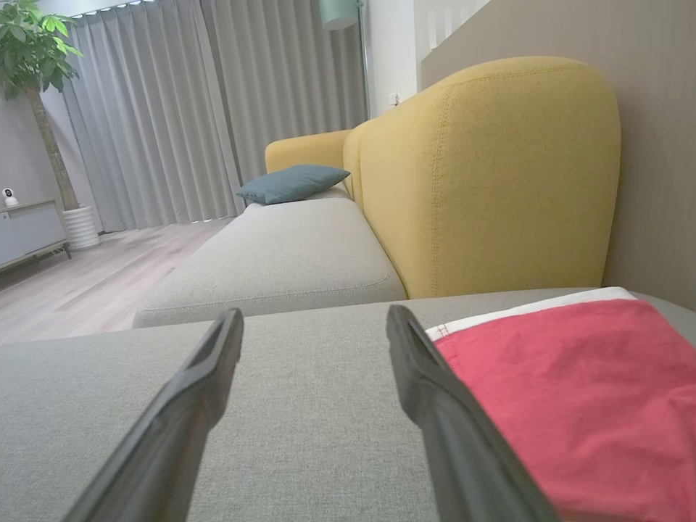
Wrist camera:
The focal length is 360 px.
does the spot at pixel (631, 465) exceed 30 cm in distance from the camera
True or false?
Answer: False.
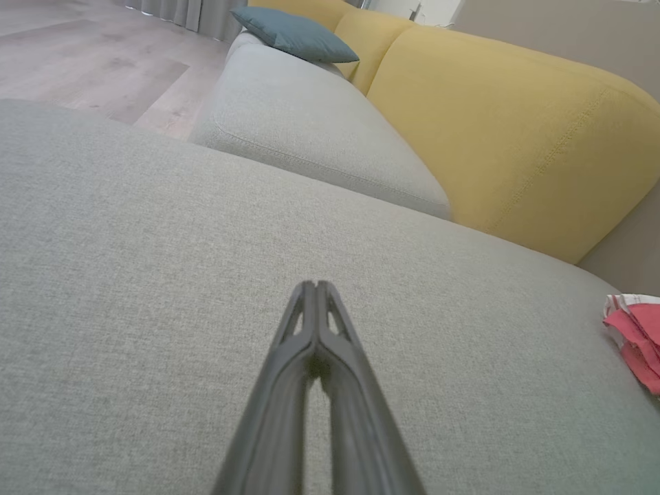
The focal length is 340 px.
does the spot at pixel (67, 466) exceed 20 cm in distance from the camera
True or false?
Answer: False.
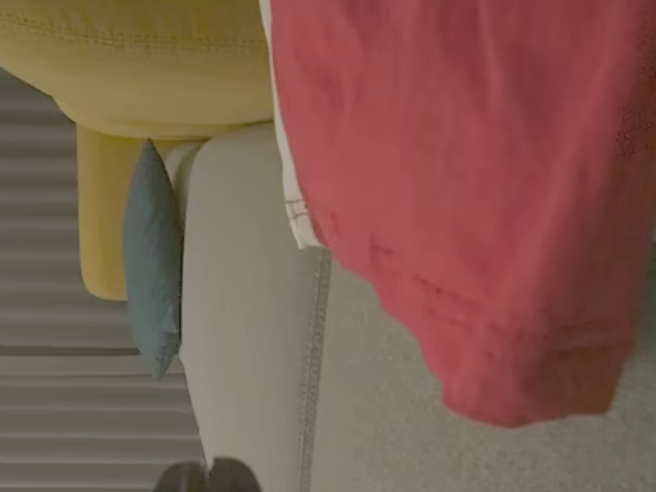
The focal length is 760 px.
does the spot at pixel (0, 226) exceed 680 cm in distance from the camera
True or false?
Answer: False.
